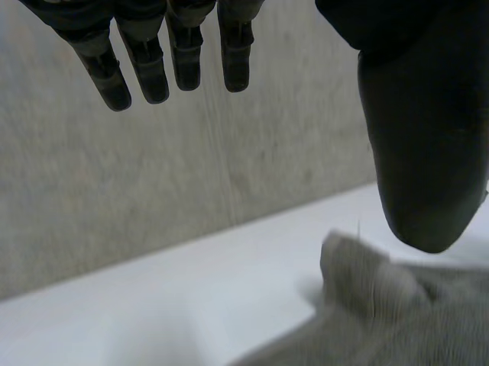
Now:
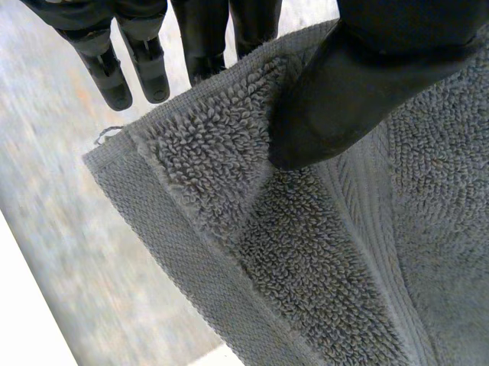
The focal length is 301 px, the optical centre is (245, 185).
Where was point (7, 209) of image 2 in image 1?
out of view
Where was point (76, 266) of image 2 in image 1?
out of view
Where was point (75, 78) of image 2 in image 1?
out of view
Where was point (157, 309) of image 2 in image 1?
[17, 224]
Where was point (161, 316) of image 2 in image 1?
[22, 233]
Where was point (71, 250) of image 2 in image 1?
out of view
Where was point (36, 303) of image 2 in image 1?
out of view
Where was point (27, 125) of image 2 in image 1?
out of view
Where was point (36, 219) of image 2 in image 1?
out of view
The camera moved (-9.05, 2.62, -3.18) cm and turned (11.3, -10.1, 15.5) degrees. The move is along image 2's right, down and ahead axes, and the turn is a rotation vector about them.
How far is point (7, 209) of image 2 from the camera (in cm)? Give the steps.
Same point in image 1: out of view, so can't triangulate
Depth ≈ 55.8 cm
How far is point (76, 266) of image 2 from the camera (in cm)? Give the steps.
Same point in image 1: out of view, so can't triangulate
Depth ≈ 57.5 cm
